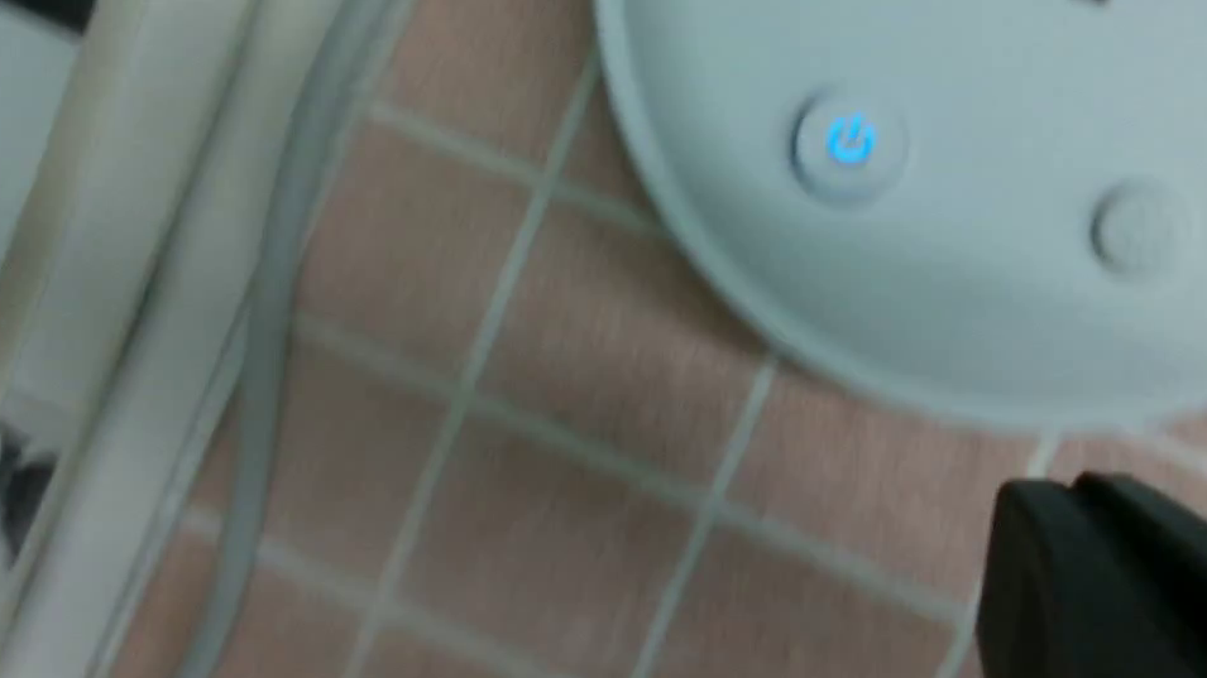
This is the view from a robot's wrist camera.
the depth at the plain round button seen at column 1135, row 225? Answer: Roughly 6.5 in
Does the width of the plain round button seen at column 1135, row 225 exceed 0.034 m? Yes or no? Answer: No
